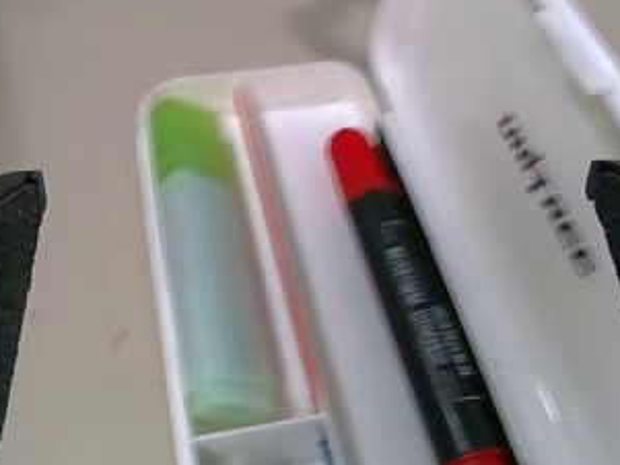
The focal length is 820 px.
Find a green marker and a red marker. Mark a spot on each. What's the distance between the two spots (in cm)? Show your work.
Green marker: at (207, 274), depth ≈ 25.4 cm
Red marker: at (415, 315), depth ≈ 24.4 cm
Gap in the image plane ≈ 6.4 cm
Depth gap = 25.4 - 24.4 = 1.0 cm
Distance = √(gap in the image plane² + depth gap²) = √(6.4² + 1.0²) = 6.5 cm
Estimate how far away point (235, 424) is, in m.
0.23
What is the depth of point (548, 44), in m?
0.21
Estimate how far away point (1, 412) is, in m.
0.09
